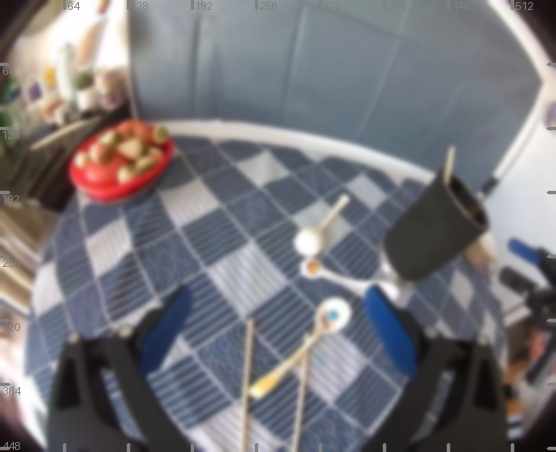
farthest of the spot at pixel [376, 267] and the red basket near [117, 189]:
the spot at pixel [376, 267]
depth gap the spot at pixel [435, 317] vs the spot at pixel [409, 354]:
0.203 m
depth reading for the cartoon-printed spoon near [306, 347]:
0.208 m
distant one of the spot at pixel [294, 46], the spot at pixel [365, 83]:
the spot at pixel [365, 83]
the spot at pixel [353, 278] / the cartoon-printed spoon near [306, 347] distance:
0.124 m
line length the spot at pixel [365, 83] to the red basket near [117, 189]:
0.493 m
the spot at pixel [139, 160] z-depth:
0.248 m
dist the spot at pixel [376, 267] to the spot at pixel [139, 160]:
0.386 m
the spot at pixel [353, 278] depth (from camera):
0.285 m
